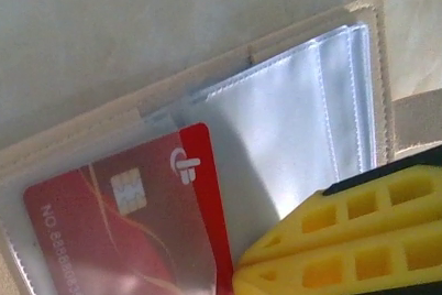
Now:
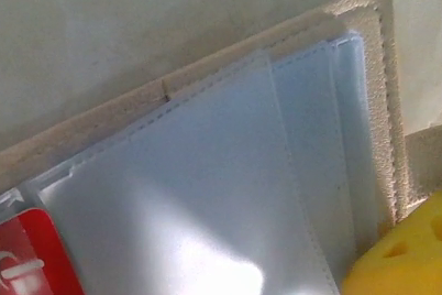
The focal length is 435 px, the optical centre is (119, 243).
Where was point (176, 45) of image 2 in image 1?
[255, 23]
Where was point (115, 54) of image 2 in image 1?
[221, 24]
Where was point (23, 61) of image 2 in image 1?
[170, 22]
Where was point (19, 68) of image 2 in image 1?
[167, 27]
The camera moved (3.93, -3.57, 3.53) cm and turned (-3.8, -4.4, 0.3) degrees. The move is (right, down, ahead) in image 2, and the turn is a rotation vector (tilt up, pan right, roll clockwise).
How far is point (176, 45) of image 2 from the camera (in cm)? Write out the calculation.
Match in image 1: (255, 23)
Lens distortion: small
With the camera's turn undone = (255, 23) rotated by (3.8, 4.4, -0.3) degrees = (297, -22)
Shift in x = 297 − 176 = 121 px
Pixels from centre = 297 − 119 = 178 px
Depth = (focal length × move right − pixels from centre × move ahead) ÷ shift = (435 × 3.93 − 178 × 3.53) ÷ 121 = (1709.55 − 628.34) ÷ 121 = 1081.21 ÷ 121 = 8.9 cm
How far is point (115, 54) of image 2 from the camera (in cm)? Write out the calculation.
Match in image 1: (221, 24)
Lens distortion: small
With the camera's turn undone = (221, 24) rotated by (3.8, 4.4, -0.3) degrees = (260, -19)
Shift in x = 260 − 115 = 145 px
Pixels from centre = 260 − 119 = 141 px
Depth = (focal length × move right − pixels from centre × move ahead) ÷ shift = (435 × 3.93 − 141 × 3.53) ÷ 145 = (1709.55 − 497.73) ÷ 145 = 1211.82 ÷ 145 = 8.4 cm
